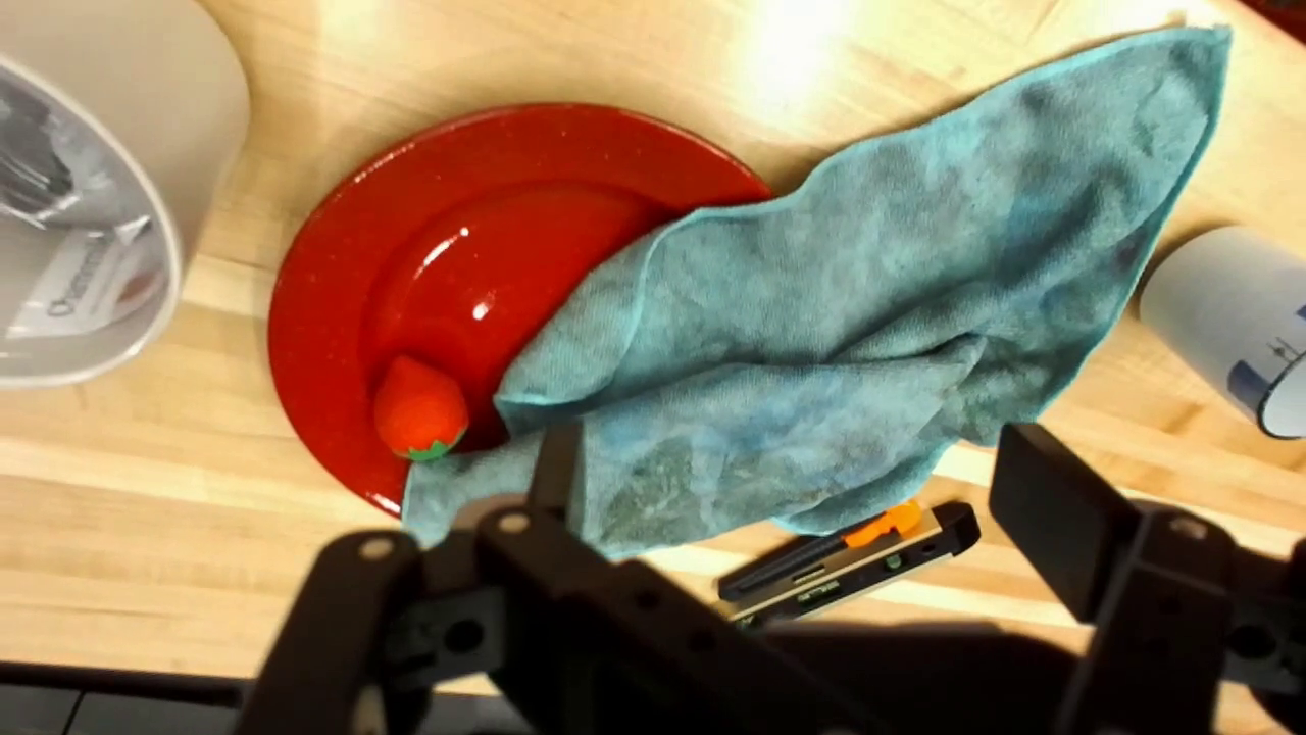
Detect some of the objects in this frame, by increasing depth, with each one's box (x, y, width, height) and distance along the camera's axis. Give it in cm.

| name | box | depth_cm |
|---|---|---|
| white container | [0, 0, 249, 388] | 20.6 |
| clear plastic packet | [0, 71, 165, 269] | 24.6 |
| red plate | [268, 104, 502, 410] | 33.1 |
| red toy strawberry | [373, 355, 96, 106] | 34.3 |
| teal cloth | [403, 29, 827, 526] | 36.4 |
| white container | [1140, 227, 166, 211] | 36.8 |

